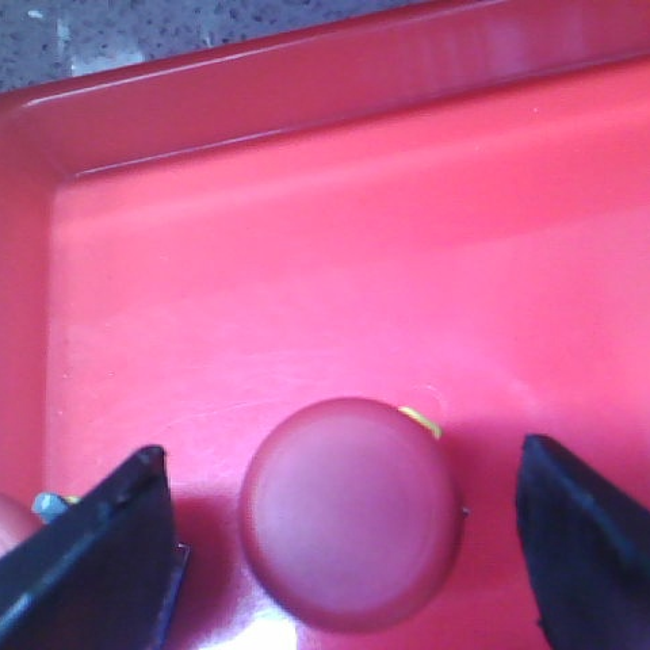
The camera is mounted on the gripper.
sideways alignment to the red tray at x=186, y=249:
Left 55 millimeters
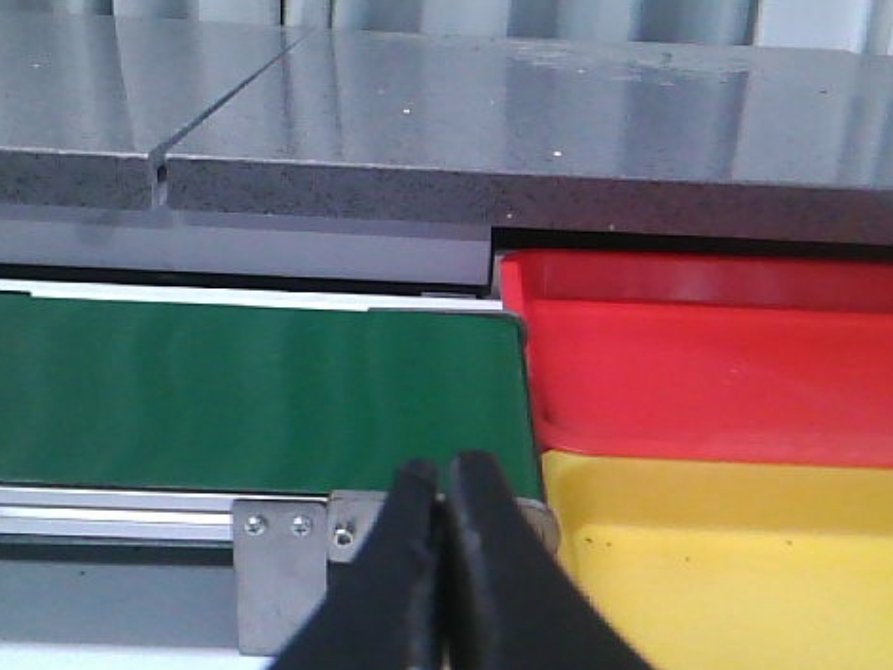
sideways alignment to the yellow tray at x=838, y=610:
Right 155 millimeters
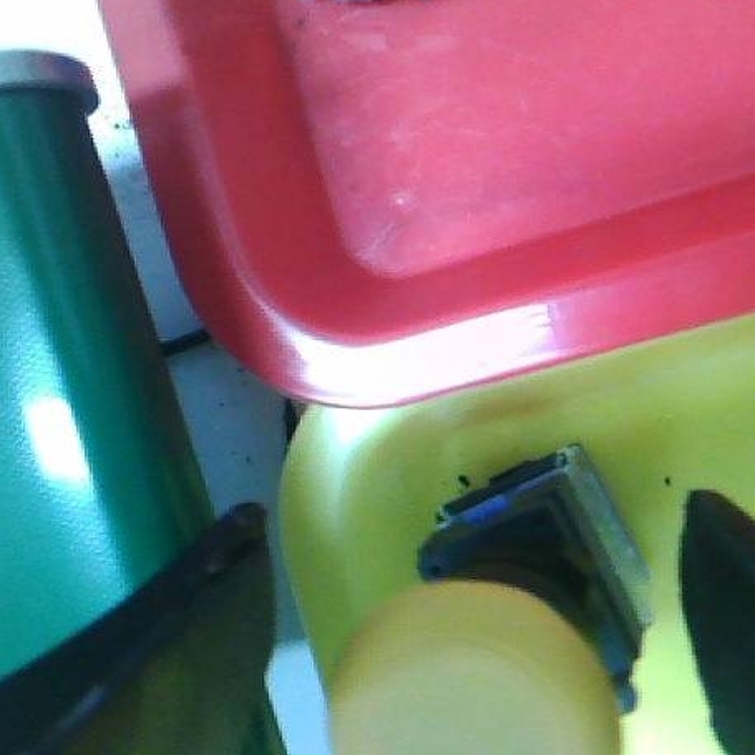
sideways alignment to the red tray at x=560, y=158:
Right 15 millimeters
